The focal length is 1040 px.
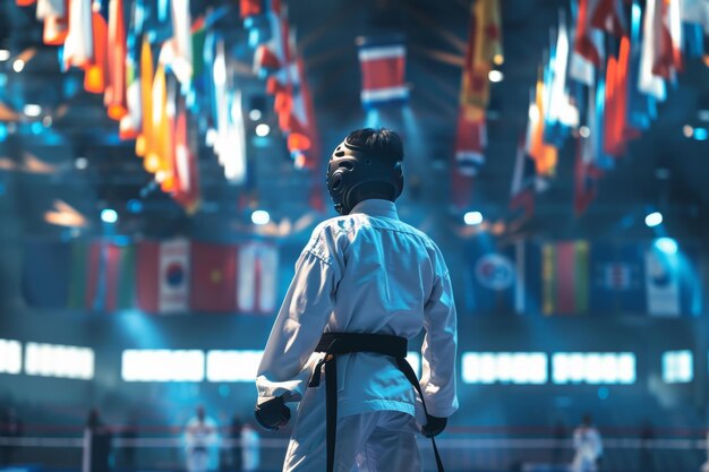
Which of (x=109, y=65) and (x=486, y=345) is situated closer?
(x=109, y=65)

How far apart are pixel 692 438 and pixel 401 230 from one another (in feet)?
82.0

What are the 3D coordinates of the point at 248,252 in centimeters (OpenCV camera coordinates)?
(-240, 39, 2369)

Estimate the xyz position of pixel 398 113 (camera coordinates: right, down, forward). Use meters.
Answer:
(0.99, -2.77, 23.62)

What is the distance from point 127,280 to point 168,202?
12.5 ft

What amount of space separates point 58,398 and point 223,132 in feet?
44.9

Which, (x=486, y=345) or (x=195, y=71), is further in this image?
(x=486, y=345)

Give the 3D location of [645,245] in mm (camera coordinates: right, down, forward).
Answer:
(6499, 203, 23375)

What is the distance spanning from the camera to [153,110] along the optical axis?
46.9 feet

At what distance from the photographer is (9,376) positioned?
2573 cm

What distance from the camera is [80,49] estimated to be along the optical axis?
34.1 ft

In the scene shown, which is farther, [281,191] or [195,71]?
[281,191]

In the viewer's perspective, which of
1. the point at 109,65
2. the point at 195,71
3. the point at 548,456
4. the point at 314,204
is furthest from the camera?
the point at 548,456

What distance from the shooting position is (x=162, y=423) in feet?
90.4

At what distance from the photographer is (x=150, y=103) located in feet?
46.1

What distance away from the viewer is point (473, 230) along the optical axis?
26578 millimetres

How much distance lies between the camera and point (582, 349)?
28.2 metres

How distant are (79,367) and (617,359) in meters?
14.5

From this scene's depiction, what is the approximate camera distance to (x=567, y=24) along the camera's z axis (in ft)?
58.9

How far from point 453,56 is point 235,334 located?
1117cm

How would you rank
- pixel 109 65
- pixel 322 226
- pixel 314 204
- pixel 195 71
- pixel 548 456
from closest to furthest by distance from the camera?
pixel 322 226
pixel 109 65
pixel 195 71
pixel 314 204
pixel 548 456

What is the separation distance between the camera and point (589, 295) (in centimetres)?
2339

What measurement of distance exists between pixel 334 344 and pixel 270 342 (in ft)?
0.85
